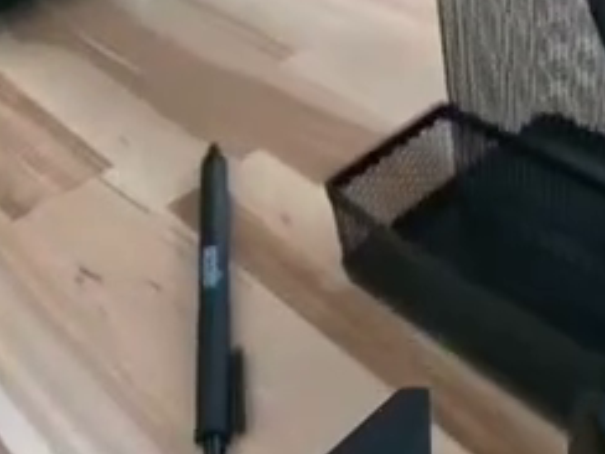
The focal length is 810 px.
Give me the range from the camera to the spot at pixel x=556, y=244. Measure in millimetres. 250 mm.
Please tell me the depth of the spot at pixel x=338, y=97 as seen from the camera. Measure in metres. 0.344 m.
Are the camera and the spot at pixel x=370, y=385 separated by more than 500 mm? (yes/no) No.
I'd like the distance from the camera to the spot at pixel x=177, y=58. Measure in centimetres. 39.5 cm.
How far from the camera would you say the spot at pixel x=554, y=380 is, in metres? 0.212 m.
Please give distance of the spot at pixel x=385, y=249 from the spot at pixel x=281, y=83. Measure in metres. 0.134 m.
